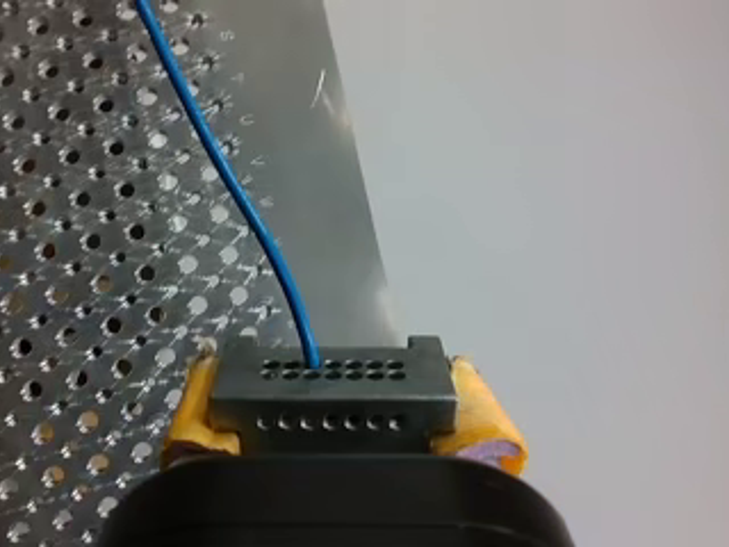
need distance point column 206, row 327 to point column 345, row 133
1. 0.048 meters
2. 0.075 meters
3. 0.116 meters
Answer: 3. 0.116 meters
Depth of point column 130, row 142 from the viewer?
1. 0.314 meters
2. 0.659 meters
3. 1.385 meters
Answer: 1. 0.314 meters
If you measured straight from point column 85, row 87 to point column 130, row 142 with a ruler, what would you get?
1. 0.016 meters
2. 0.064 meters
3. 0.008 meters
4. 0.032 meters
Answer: 4. 0.032 meters
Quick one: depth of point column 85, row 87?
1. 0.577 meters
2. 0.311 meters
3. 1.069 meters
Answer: 2. 0.311 meters
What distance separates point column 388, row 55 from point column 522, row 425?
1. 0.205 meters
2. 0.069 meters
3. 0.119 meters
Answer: 1. 0.205 meters
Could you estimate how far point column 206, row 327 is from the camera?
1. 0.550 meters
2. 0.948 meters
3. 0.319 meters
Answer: 3. 0.319 meters
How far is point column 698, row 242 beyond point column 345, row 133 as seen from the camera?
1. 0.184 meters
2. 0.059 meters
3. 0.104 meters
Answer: 2. 0.059 meters
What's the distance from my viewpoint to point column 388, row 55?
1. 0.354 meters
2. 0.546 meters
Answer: 1. 0.354 meters
